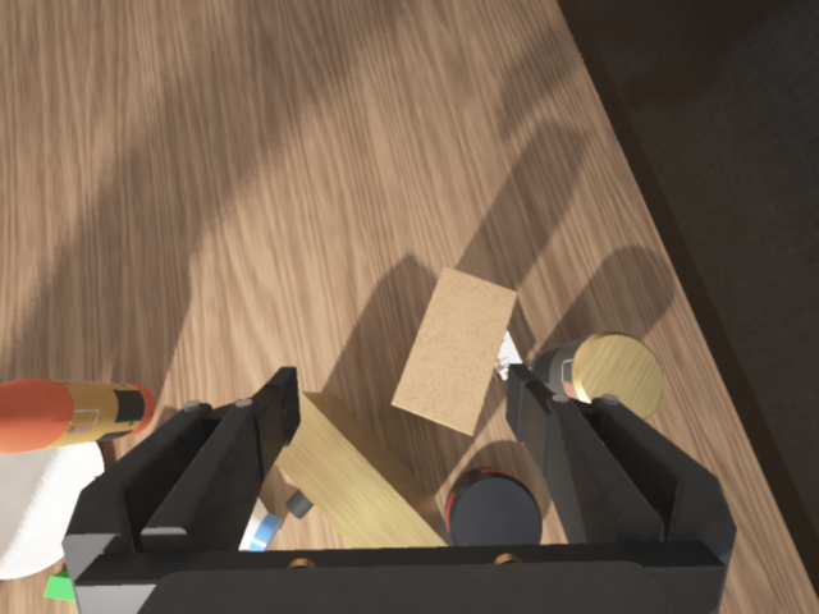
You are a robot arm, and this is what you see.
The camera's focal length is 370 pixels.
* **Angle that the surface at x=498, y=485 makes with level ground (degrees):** 1
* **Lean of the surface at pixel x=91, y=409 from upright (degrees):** 0
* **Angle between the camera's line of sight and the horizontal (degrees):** 76
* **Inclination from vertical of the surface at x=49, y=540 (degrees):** 70
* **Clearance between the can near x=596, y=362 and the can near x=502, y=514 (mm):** 71
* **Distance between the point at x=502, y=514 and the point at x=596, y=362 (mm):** 160
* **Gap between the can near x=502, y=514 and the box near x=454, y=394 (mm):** 60
